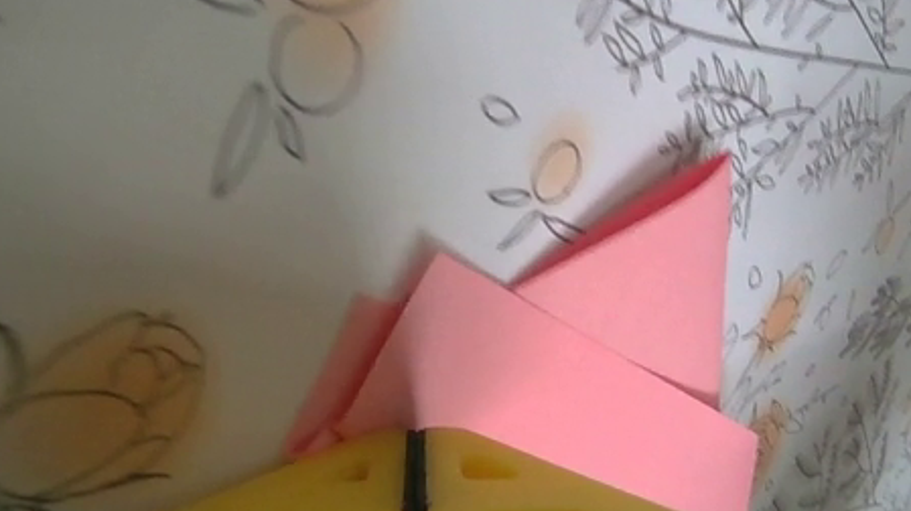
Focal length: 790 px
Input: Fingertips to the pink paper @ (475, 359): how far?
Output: 1.4 centimetres.
